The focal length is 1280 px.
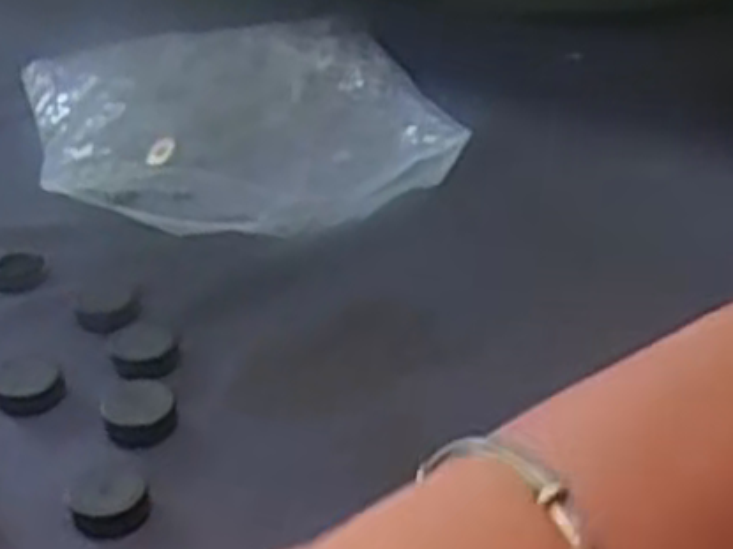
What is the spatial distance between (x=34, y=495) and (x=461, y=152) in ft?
1.06

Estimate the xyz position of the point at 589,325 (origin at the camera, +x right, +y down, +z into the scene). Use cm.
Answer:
(11.8, 2.8, 70.0)

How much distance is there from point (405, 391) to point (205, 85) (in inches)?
11.93

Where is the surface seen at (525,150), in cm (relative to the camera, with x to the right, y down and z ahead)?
(9.2, -7.2, 75.8)

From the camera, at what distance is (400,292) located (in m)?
0.70

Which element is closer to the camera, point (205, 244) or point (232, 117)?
point (205, 244)

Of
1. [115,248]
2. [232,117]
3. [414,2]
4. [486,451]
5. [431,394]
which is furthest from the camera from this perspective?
[414,2]

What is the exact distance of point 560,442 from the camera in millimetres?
335

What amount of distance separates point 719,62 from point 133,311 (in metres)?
0.48

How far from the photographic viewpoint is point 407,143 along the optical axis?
0.75 m

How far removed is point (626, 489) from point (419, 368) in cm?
32.0

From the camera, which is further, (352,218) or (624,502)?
(352,218)

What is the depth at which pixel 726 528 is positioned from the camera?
336mm

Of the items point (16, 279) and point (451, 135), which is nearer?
point (16, 279)

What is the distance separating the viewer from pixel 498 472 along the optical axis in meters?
0.32

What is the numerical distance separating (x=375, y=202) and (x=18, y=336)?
0.718 ft

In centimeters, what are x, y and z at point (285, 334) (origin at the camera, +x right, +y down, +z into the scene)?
(-4.1, 3.1, 65.0)

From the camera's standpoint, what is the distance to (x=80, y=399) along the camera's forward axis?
58.9cm

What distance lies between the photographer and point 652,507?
33.0 centimetres

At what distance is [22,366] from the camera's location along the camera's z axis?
60.4 centimetres

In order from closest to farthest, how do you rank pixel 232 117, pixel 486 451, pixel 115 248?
1. pixel 486 451
2. pixel 115 248
3. pixel 232 117

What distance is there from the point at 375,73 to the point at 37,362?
1.049ft

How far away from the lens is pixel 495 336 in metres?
0.69
